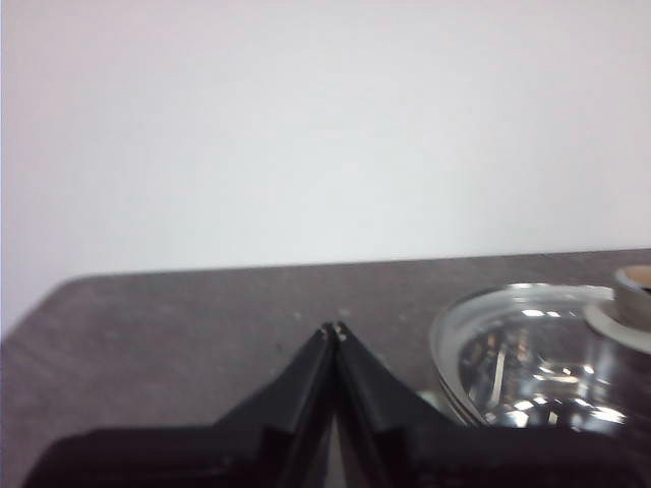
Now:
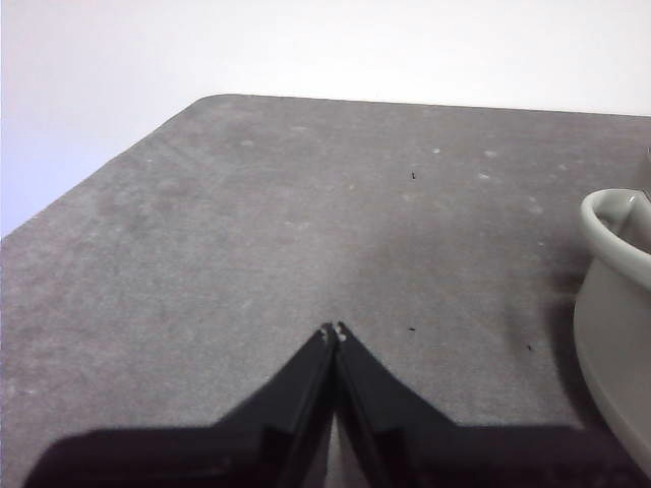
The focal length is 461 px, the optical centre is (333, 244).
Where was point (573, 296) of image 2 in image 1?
hidden
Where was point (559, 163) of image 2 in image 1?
[399, 314]
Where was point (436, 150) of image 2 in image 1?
[297, 316]
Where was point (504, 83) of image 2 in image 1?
[347, 243]
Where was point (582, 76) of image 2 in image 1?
[406, 232]
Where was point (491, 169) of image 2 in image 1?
hidden
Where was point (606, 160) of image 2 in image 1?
[435, 305]
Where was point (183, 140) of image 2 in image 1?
[40, 341]
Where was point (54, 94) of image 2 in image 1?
out of view
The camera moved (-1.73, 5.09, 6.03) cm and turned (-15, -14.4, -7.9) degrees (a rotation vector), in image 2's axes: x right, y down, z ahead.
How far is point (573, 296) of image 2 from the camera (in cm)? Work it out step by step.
In image 1: hidden, so can't triangulate
Depth by eye ≈ 33.2 cm
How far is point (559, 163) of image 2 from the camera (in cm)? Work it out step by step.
In image 1: (399, 314)
Lens distortion: small
Without the rotation = (399, 314) rotated by (15, 14.4, 7.9) degrees = (521, 210)
Parallax in y = 210 − 163 = 47 px
Pixels from centre = 210 − 244 = -34 px
Depth = (focal length × move down − pixels from centre × move ahead) / parallax = (461 × 5.09 − (-34) × 6.03) / 47 = (2346.49 − (-205.02)) / 47 = 2551.51 / 47 = 54.3 cm
